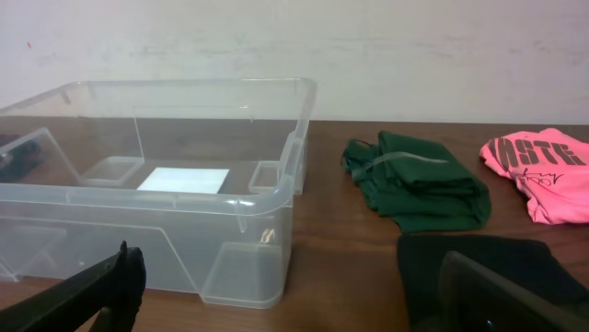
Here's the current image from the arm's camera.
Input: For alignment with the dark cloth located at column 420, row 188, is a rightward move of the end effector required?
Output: Yes.
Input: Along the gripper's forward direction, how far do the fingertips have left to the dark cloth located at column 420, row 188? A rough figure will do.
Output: 22 centimeters.
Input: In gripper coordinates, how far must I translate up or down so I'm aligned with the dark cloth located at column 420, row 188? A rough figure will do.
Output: Down: 9 centimeters.
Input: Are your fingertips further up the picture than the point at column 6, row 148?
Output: No.
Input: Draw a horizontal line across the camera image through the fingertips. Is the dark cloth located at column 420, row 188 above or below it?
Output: Above.
